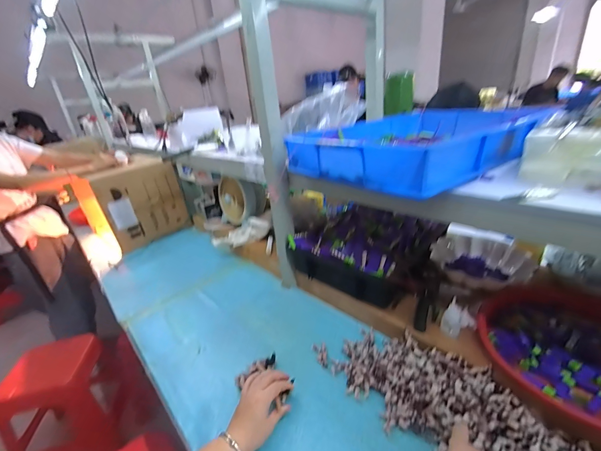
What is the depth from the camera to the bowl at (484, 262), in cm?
72.9
